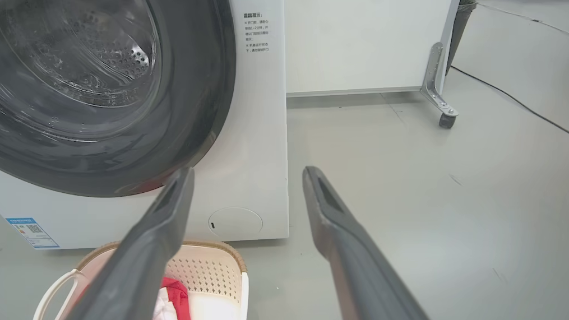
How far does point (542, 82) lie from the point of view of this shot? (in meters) It's 1.250 m away.
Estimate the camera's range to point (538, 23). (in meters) Point (538, 23) sits about 2.068 m away.
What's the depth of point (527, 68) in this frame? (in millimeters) Approximately 1381 mm.
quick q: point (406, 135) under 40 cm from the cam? No.
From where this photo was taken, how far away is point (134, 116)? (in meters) Point (134, 116) sits about 0.417 m away.
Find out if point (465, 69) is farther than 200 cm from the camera No.
